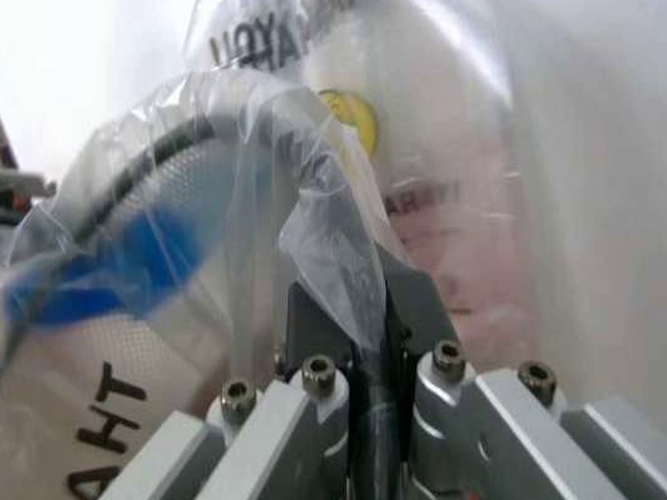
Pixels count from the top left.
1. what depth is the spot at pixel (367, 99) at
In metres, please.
Approx. 0.347 metres
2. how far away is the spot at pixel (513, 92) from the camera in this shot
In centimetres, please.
Approx. 35.7 centimetres
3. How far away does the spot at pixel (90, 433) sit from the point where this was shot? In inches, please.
Approx. 7.7 inches
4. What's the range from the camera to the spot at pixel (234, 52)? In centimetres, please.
Approx. 42.4 centimetres
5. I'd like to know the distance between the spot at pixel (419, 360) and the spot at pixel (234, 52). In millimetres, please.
Approx. 393 millimetres
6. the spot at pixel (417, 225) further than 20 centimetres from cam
Yep
